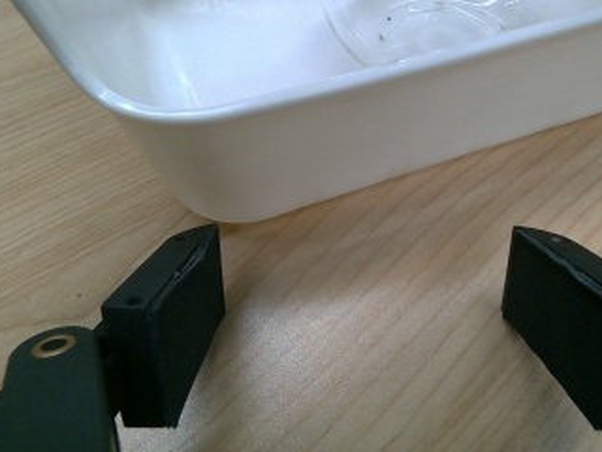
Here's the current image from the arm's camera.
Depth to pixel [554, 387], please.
0.093 meters
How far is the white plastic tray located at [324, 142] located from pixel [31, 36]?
0.148 meters
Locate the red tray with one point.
Not in the image
